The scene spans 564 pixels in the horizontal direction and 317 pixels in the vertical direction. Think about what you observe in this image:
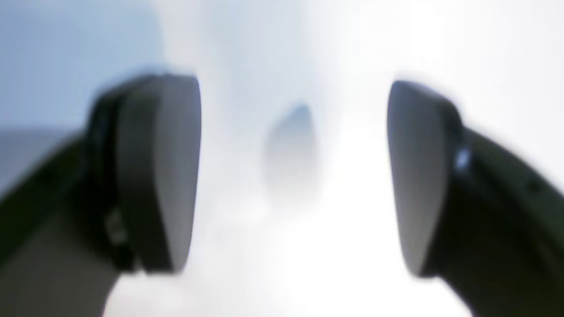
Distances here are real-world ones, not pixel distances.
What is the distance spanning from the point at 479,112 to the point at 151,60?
10.5 centimetres

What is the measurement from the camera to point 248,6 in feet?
0.460

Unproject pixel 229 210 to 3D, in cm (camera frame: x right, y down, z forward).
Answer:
(-1.7, 1.6, 15.2)

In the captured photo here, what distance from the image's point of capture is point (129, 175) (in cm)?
8.2

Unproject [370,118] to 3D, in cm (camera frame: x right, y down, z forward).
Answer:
(2.9, -1.3, 15.0)

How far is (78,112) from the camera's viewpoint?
141 mm

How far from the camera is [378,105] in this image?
150 mm

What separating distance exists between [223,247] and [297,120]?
48 millimetres

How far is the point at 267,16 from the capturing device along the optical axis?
0.141 m

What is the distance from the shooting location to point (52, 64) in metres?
0.138

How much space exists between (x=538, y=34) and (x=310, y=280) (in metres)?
0.109

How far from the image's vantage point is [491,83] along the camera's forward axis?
0.151 metres

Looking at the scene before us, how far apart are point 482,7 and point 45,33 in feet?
0.433

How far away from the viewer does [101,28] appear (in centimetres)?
13.8

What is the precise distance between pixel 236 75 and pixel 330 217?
55mm

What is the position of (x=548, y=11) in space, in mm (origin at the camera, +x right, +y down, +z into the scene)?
(85, -47, 148)

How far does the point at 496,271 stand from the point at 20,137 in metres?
0.132

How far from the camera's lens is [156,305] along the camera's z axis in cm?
15.5
